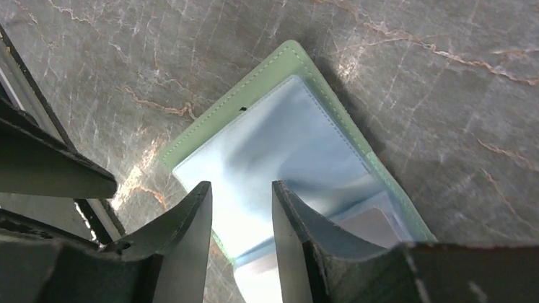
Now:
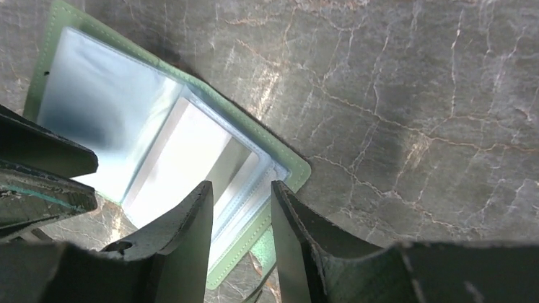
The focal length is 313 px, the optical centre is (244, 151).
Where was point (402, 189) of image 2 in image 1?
out of view
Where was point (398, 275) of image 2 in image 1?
on the gripper
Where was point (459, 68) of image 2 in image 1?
out of view
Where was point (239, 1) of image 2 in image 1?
[514, 125]
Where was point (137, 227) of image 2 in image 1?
[236, 286]
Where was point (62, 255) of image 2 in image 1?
on the gripper
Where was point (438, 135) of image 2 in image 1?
out of view
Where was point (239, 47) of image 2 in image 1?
[480, 180]
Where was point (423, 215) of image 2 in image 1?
out of view
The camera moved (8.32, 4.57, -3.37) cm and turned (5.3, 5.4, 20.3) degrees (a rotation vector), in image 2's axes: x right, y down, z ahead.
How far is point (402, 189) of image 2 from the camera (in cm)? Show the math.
In image 1: out of view, so can't triangulate
Depth ≈ 14.3 cm
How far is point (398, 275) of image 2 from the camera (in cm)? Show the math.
In image 1: it moves with the camera, so can't triangulate
Depth ≈ 3.3 cm
